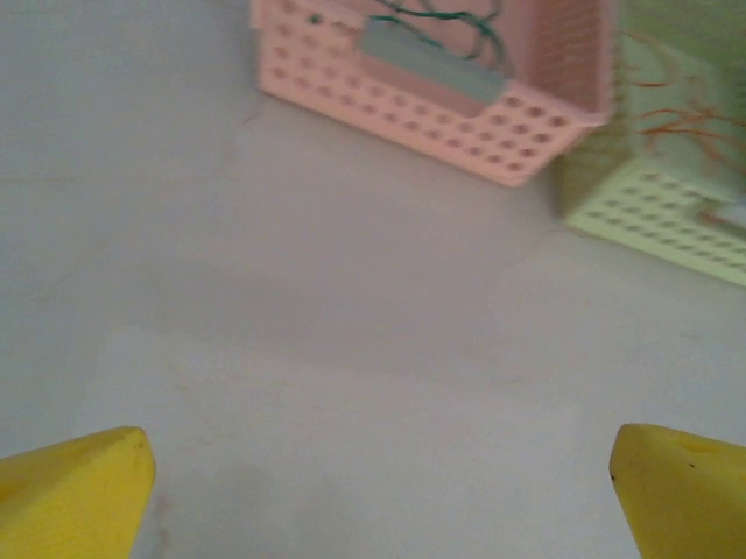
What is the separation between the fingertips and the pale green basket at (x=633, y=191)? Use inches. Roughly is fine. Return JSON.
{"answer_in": 10}
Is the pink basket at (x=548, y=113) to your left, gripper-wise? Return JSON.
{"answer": false}
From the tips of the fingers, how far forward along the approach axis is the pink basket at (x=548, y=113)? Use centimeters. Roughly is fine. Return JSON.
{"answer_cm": 20}
